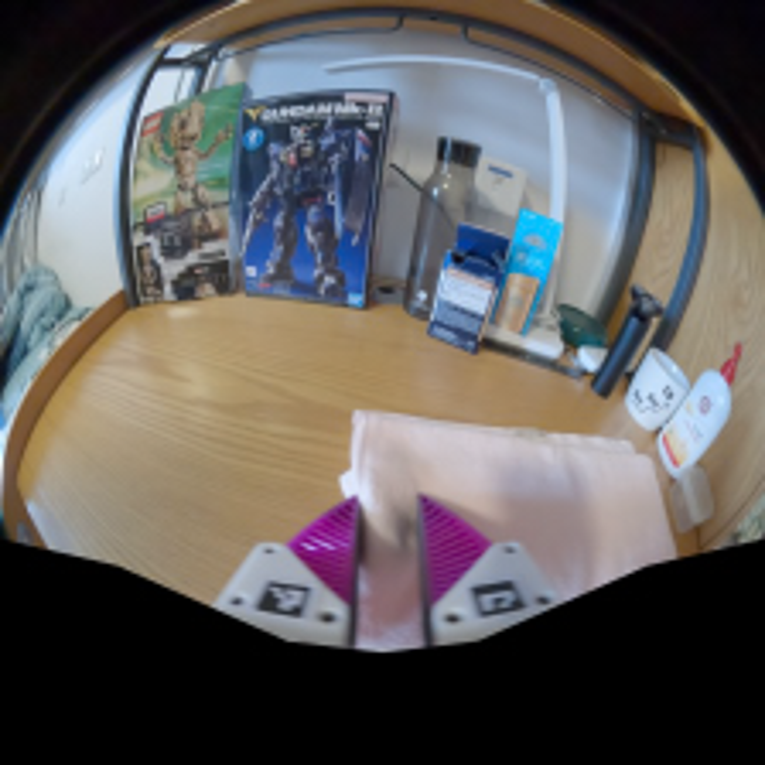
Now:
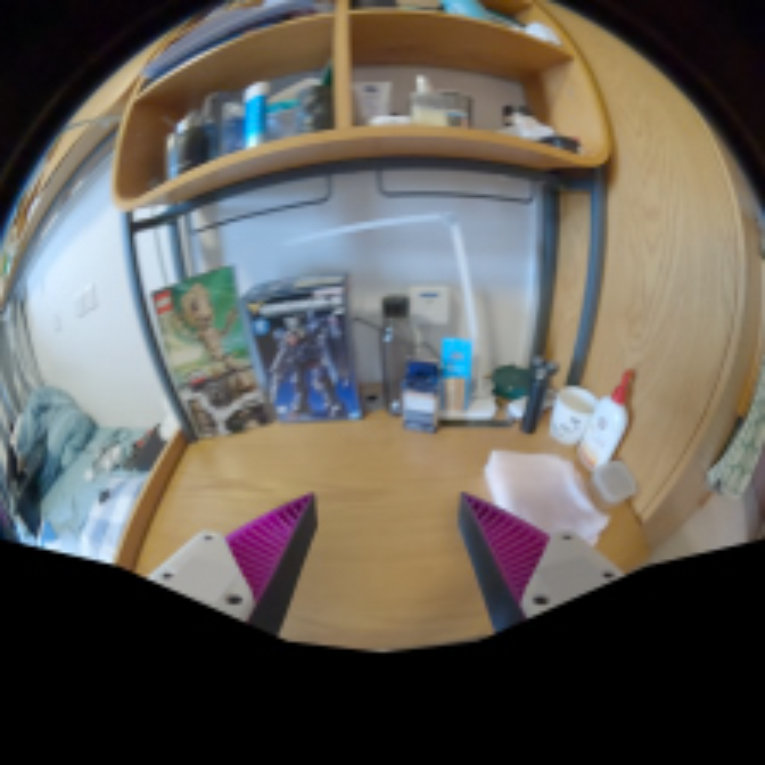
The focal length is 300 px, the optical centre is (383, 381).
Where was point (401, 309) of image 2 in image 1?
[464, 153]
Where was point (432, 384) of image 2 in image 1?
[494, 264]
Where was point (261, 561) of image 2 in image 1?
on the gripper
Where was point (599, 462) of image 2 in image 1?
[686, 462]
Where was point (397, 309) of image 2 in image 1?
[459, 151]
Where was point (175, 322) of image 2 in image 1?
[155, 144]
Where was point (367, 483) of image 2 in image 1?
[345, 400]
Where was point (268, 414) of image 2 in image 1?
[232, 278]
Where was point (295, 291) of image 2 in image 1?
[318, 94]
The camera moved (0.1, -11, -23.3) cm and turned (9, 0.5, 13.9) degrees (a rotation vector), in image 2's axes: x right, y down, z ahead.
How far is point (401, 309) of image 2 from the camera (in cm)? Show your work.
In image 1: (464, 153)
Lens distortion: too large to triangulate
Estimated depth ~ 54.2 cm
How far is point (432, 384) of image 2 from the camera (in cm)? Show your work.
In image 1: (494, 264)
Lens distortion: too large to triangulate
Estimated depth ~ 54.9 cm
